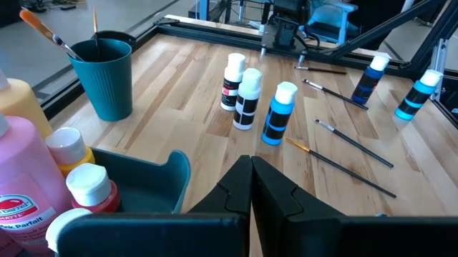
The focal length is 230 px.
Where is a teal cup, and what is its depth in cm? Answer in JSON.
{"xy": [104, 71], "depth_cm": 30.1}
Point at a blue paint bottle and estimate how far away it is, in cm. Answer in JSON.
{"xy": [373, 75], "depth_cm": 45.9}
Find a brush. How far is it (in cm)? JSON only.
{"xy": [291, 141], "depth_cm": 38.1}
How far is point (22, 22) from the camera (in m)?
2.71
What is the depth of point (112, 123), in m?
0.36
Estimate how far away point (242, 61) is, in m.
0.37
